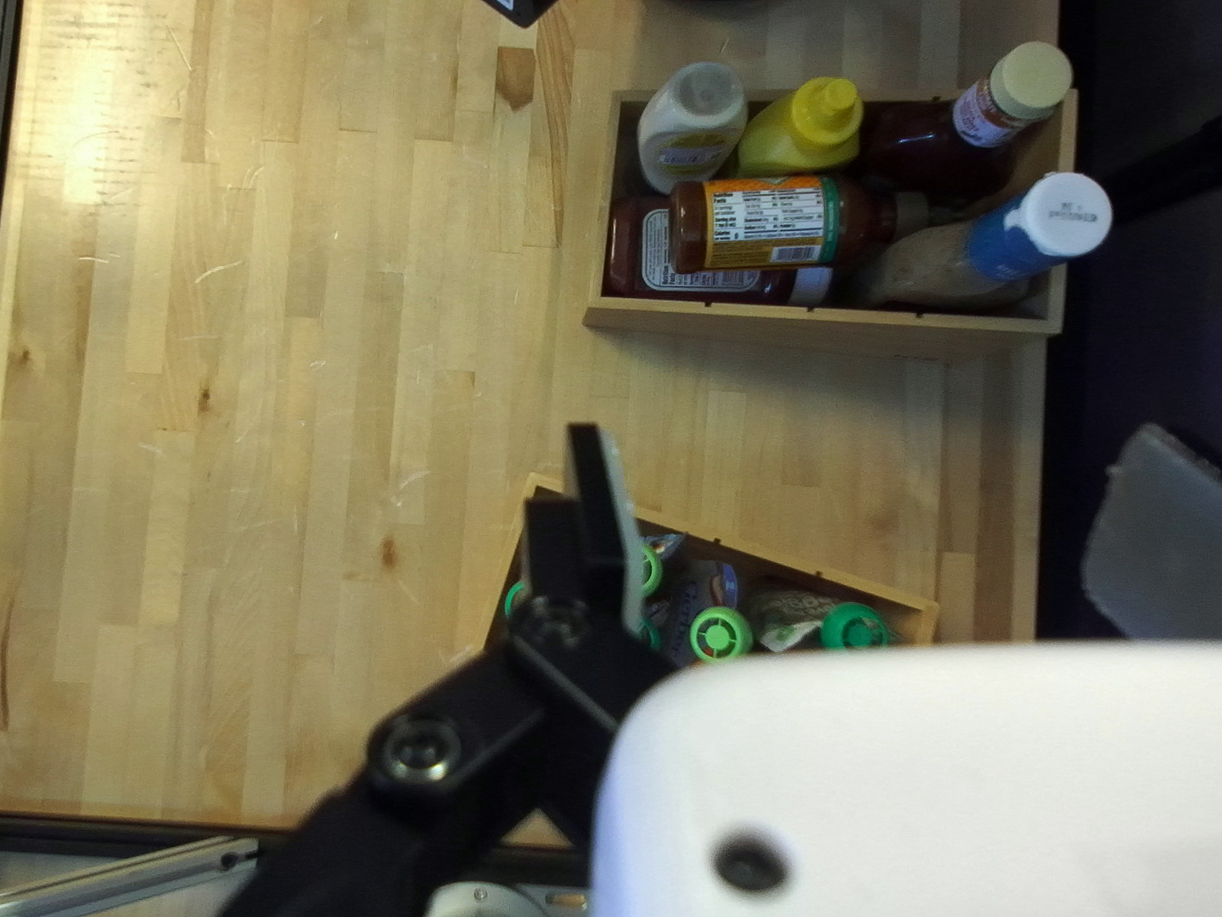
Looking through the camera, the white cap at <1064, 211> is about seventeen inches away.
